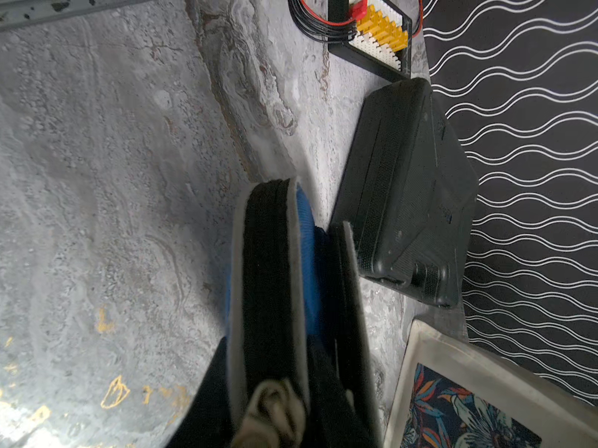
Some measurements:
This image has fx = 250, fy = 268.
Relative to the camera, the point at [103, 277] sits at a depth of 0.132 m.
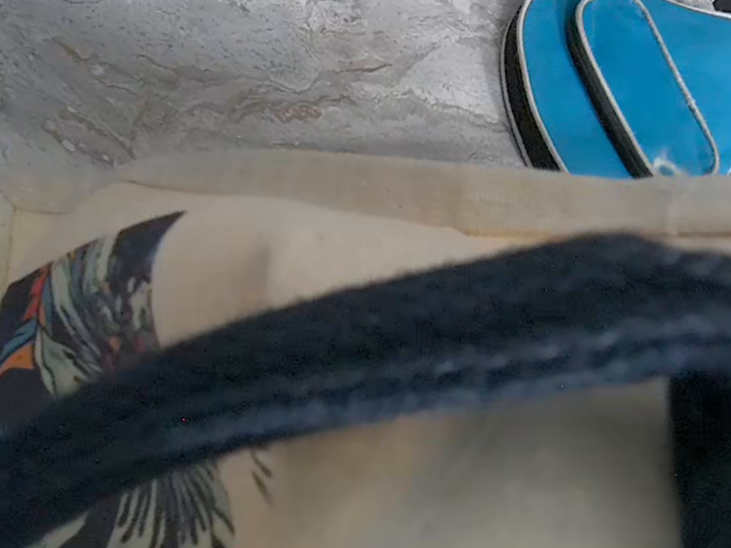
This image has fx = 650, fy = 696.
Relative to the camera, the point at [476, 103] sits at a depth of 0.445 m.
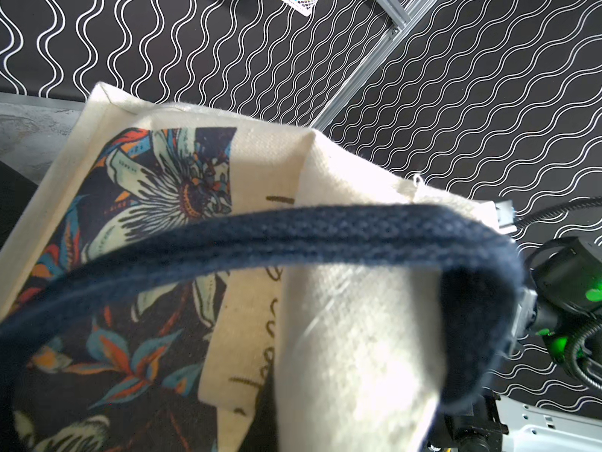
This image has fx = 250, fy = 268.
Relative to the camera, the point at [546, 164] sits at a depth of 0.547 m.
